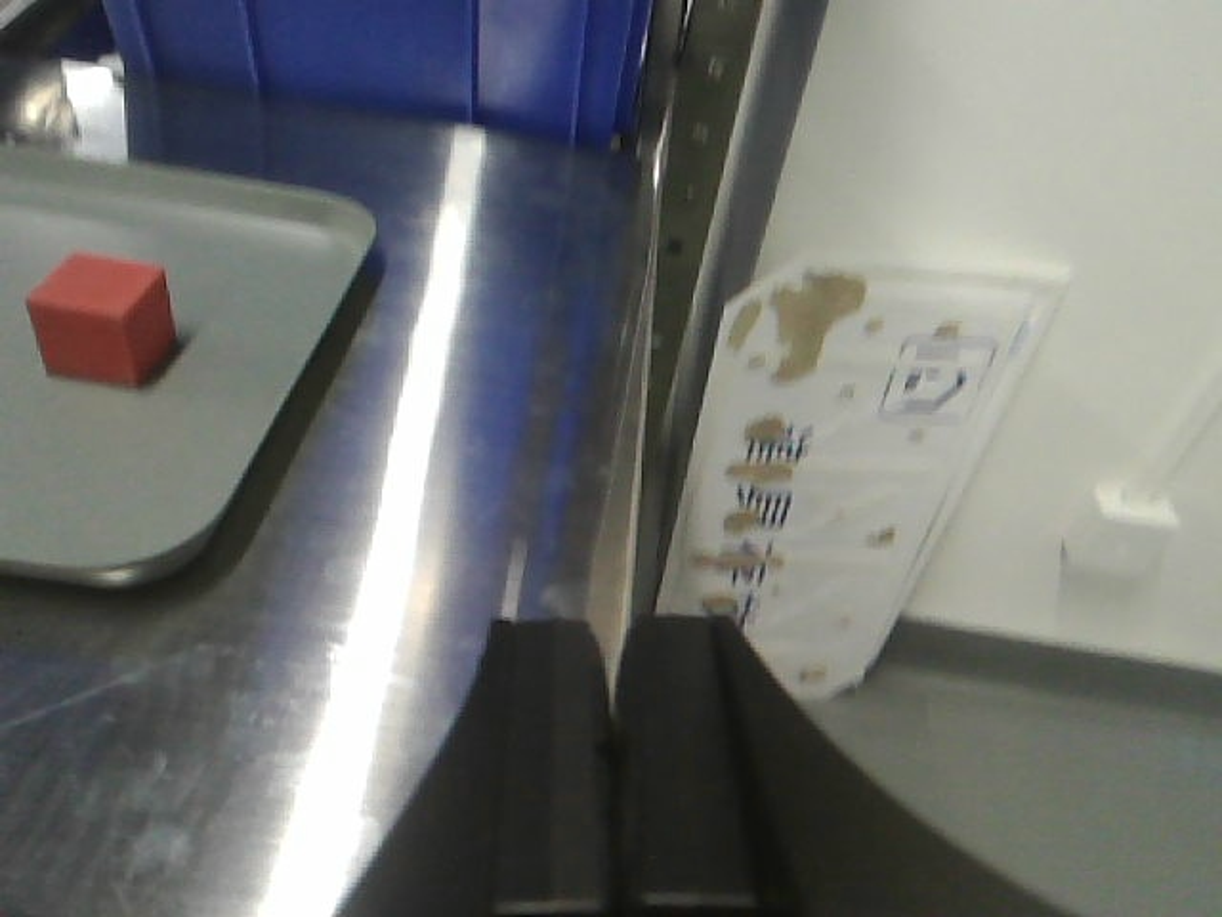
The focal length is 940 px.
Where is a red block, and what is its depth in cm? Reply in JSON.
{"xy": [100, 310], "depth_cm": 33.2}
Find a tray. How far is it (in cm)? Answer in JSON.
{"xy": [121, 478], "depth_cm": 32.0}
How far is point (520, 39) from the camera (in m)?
0.549
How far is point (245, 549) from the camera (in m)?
0.310
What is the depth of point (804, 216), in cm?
84.1
